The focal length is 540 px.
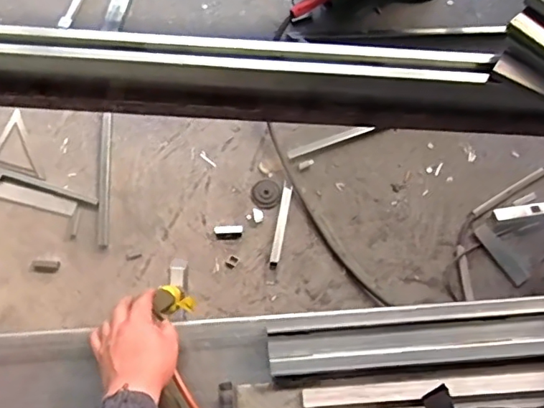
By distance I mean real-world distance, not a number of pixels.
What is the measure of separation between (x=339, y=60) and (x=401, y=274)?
0.807 m

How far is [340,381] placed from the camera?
2.130 ft

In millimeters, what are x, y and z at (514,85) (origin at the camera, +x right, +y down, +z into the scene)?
(411, -200, 906)

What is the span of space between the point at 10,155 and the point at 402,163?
1248 millimetres

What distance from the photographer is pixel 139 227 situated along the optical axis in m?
1.627

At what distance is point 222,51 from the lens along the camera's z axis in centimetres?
95.1

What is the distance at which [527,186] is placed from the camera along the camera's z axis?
154.1cm

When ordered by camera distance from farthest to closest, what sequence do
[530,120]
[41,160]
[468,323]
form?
[41,160]
[530,120]
[468,323]

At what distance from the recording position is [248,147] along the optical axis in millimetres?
1729

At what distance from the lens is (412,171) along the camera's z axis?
1.685 meters

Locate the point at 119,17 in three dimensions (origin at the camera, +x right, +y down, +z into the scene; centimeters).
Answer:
(-53.4, -65.3, 185.7)

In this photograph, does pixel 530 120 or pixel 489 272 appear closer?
pixel 530 120

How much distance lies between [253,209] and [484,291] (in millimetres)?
703

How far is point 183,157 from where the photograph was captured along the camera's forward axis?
1.711 meters

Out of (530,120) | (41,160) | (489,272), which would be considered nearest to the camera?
(530,120)

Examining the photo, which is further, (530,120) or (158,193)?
(158,193)

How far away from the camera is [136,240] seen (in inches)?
63.42

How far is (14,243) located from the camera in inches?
63.66

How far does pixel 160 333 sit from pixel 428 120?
0.621 m

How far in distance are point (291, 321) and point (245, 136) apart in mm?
1137

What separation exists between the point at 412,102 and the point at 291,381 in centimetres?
54.0

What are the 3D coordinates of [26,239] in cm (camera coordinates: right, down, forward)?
(-74.5, 10.9, 162.3)
